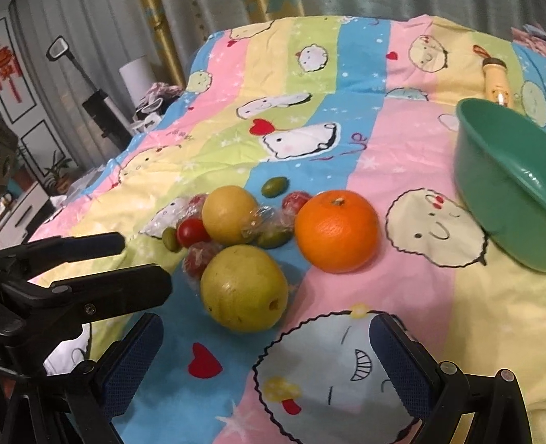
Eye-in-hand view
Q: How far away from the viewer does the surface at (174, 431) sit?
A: 4.3 inches
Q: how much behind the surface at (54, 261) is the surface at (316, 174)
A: 5.8 inches
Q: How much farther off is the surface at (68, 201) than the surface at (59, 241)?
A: 24.1 inches
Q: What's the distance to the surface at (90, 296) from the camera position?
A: 2.7 inches
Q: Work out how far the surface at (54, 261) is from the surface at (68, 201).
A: 36.0 inches
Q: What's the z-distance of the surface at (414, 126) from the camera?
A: 12.9 inches
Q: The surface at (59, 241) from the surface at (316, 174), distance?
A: 9.9 inches
